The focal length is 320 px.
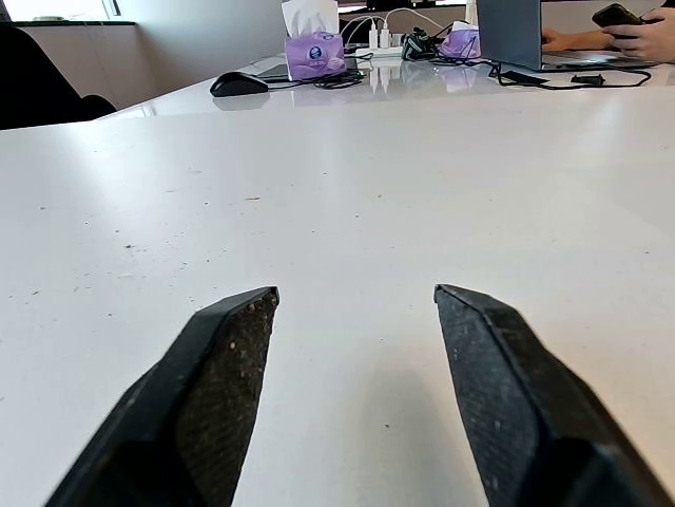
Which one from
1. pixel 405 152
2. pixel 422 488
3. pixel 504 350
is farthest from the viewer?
pixel 405 152

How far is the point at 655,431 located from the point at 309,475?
4.15 inches

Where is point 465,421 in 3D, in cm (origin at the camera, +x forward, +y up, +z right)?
(8.3, -3.8, 3.1)

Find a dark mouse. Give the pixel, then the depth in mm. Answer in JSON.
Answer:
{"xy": [236, 83], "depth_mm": 590}

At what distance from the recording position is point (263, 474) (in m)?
0.091

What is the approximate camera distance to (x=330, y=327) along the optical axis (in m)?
0.136

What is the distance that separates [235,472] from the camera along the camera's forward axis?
7.1 cm

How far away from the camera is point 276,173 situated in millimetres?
282

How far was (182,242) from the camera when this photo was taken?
19.9cm

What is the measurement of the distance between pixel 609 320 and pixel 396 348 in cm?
8.9

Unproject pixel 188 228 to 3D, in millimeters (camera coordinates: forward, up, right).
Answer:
(212, 30, -105)

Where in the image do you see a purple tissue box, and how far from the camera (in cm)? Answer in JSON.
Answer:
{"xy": [313, 47], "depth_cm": 61.7}

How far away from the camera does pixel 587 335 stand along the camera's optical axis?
0.413 ft

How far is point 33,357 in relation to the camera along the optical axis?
0.432ft

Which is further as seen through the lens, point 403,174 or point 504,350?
point 403,174

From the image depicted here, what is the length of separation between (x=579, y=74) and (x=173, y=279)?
0.742 meters

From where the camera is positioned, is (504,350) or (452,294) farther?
(452,294)

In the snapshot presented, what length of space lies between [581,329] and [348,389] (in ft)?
0.317

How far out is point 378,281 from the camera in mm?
159
